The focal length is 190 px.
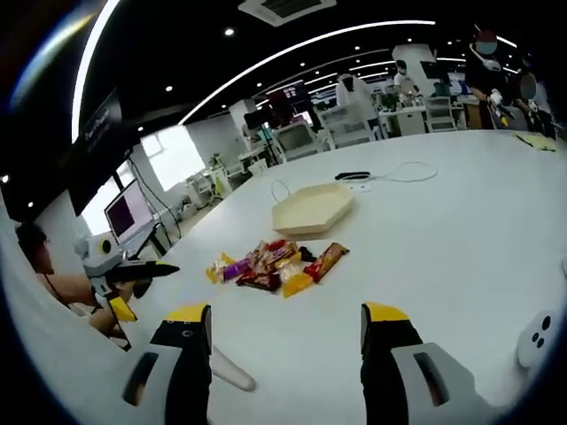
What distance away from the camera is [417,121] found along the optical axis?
1.85 meters

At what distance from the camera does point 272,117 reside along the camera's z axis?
3.63m

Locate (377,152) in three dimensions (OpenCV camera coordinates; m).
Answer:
(0.382, -0.280, 0.686)

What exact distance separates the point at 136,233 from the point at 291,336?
910mm

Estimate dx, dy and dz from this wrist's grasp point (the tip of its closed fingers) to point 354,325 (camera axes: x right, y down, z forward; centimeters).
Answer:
(7.0, 7.1, 5.9)

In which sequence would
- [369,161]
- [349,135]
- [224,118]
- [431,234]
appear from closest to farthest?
[431,234], [369,161], [349,135], [224,118]

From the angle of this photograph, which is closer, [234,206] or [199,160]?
[234,206]

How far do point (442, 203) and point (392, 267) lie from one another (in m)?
0.20

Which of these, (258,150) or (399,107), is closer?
(399,107)

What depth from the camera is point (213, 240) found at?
0.57 meters

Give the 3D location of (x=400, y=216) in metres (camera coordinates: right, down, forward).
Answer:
(0.220, -0.005, 0.315)

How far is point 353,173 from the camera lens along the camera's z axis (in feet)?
1.79

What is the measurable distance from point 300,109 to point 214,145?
385.1 cm

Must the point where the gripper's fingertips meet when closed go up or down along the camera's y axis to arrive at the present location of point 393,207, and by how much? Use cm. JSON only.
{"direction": "up", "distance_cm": 8.0}

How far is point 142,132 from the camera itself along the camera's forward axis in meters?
3.45

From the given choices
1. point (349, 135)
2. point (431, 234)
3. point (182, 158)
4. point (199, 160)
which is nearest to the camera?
point (431, 234)

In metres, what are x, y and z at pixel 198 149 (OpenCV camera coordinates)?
(-2.690, -2.147, 4.994)

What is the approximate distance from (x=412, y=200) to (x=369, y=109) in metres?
1.91

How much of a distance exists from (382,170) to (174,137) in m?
5.75

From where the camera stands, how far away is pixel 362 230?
0.33 meters

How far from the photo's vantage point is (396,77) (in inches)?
95.33

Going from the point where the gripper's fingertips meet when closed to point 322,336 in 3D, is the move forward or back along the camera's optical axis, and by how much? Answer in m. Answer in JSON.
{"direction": "forward", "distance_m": 0.065}

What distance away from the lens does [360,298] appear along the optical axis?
0.22 meters

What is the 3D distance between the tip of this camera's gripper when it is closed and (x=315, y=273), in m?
0.15

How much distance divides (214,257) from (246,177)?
373.5cm

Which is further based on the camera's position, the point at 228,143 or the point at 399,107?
the point at 228,143

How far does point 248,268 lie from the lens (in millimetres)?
354
